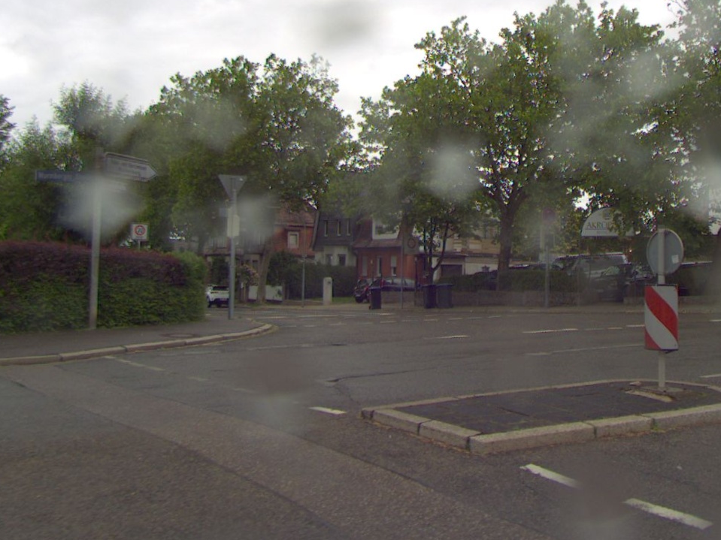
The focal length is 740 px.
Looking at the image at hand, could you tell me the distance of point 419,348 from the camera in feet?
40.3

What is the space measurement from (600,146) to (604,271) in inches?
745

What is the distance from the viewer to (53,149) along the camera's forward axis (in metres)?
28.4

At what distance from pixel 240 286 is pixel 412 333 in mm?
46615

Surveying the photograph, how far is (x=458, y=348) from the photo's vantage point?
40.3 ft

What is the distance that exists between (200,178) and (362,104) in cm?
1873

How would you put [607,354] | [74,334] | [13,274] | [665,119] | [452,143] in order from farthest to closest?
1. [452,143]
2. [665,119]
3. [74,334]
4. [13,274]
5. [607,354]

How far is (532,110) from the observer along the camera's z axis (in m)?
26.8

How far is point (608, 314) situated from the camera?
7025mm

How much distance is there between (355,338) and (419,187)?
49.0 feet

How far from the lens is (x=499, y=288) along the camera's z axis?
32.8 metres

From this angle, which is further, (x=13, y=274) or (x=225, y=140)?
(x=225, y=140)

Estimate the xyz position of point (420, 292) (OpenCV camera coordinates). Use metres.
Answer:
(3.10, 1.09, 37.51)

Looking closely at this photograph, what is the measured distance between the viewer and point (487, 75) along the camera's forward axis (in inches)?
1185

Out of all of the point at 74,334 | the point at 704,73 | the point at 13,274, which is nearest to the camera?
the point at 13,274

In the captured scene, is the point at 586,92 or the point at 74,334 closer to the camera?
the point at 74,334

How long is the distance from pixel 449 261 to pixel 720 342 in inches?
1556

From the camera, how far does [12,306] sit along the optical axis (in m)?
13.9

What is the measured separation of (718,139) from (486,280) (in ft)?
41.8

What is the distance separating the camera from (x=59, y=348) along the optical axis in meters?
12.4

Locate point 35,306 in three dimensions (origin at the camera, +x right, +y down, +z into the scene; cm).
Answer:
(-607, 64, 1428)

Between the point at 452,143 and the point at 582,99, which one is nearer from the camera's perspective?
the point at 582,99

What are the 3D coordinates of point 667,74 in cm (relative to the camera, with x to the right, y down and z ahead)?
(995, -606, 2314)
